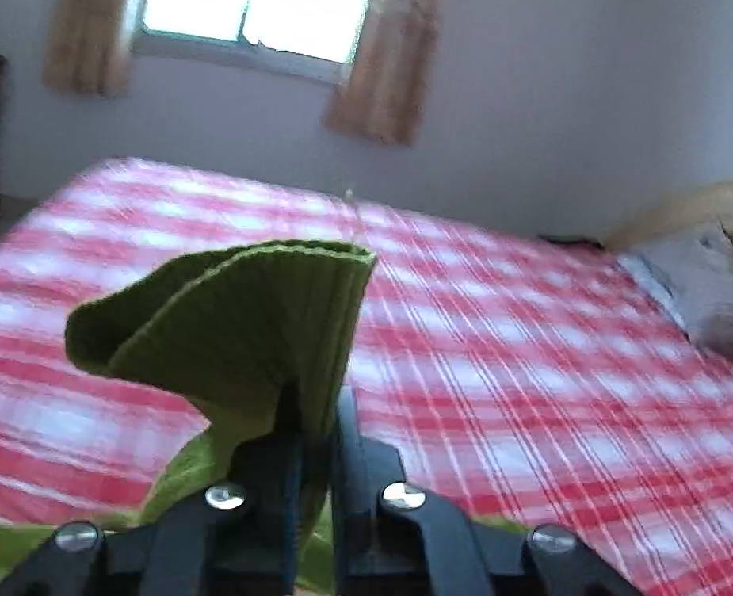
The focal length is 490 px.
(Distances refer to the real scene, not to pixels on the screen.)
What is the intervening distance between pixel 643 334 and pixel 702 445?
0.414 m

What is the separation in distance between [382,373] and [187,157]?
1696mm

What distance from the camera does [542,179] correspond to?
7.414 feet

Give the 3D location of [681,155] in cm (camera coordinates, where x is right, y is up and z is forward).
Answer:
(130.5, 55.4, 161.6)

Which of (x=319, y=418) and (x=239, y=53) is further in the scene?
(x=239, y=53)

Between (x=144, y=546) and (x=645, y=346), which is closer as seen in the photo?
(x=144, y=546)

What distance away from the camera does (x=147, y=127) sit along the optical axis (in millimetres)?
1835

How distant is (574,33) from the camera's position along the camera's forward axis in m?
1.950

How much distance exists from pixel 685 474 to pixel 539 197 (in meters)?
1.944

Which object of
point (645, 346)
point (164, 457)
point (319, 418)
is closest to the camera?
point (319, 418)

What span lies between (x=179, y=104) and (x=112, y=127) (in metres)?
0.321

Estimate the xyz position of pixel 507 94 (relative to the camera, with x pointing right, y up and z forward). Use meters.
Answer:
(0.672, 0.927, 2.045)

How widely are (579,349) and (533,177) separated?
1.622 metres

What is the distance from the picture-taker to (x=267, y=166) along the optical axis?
202.6cm

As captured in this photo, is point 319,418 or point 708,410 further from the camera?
point 708,410

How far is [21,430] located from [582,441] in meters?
0.638

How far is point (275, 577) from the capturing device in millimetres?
66

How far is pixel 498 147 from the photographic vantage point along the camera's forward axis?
2.152 m

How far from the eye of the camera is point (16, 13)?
4.691 feet

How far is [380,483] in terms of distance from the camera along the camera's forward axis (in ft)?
0.286

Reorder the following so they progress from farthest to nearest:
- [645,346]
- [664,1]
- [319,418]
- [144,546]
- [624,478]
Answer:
[664,1], [645,346], [624,478], [319,418], [144,546]

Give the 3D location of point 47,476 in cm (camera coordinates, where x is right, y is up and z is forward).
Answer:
(-25.1, -14.8, 31.0)

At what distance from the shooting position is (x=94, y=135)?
178.8 centimetres
